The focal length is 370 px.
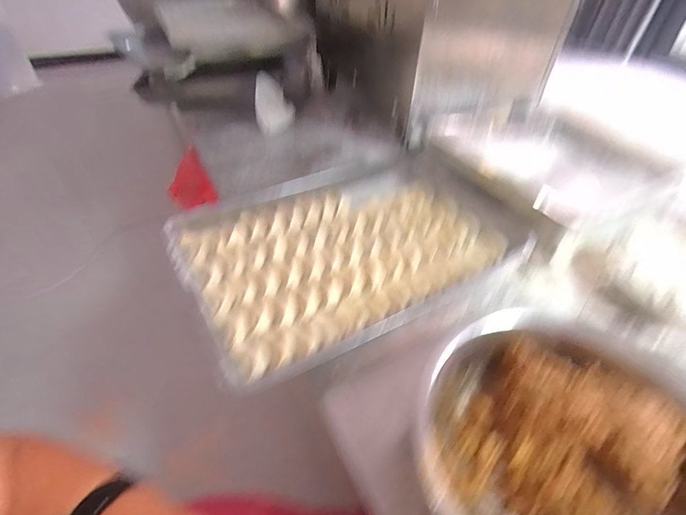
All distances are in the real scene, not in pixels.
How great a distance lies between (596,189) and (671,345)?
0.466 meters

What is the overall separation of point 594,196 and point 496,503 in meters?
0.744

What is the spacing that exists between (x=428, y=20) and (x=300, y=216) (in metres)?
0.438

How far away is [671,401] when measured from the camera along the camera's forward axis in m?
0.341

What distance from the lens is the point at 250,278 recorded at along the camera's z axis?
0.541 meters

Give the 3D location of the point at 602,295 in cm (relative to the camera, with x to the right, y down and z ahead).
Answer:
(38.9, 5.7, 56.5)

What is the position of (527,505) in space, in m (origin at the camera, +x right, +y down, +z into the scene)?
(0.170, 0.228, 0.346)

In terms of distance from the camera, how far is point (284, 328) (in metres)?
0.486

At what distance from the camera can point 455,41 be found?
0.772 metres

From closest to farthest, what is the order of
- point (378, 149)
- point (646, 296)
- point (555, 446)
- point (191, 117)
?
point (555, 446) < point (646, 296) < point (378, 149) < point (191, 117)

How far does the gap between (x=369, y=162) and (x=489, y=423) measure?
52.6 cm

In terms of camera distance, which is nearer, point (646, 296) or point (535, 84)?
point (646, 296)

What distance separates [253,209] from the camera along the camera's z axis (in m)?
0.636

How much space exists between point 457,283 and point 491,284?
55mm

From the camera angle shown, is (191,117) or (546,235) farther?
(191,117)

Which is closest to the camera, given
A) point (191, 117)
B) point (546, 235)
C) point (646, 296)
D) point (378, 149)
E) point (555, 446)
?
point (555, 446)

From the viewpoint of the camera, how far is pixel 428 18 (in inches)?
27.44

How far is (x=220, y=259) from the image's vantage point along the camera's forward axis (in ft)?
1.855

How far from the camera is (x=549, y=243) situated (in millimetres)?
602

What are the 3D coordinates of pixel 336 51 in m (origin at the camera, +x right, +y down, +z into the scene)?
(-0.023, -0.638, 1.162)

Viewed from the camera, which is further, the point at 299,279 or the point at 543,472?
the point at 299,279

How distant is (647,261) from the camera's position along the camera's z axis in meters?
0.528

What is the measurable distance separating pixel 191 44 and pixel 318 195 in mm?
461
